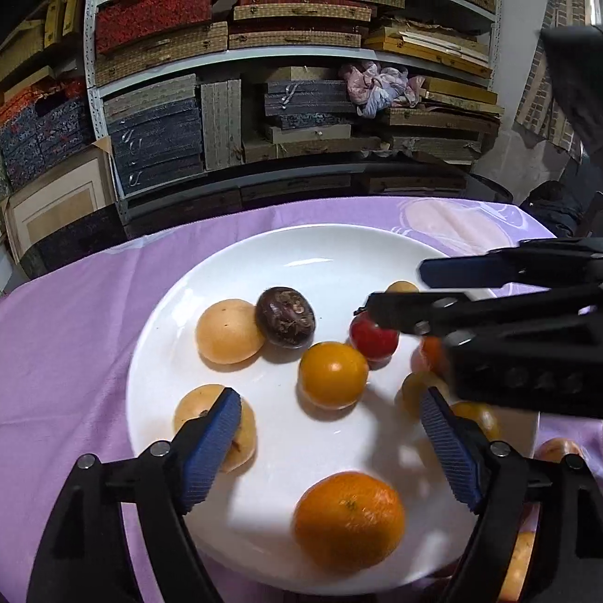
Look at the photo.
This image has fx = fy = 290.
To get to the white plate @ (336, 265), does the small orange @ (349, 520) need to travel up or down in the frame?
up
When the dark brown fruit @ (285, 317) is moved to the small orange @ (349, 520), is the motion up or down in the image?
down
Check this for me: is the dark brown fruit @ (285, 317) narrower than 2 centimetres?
no
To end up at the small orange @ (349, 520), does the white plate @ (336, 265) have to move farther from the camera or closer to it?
closer
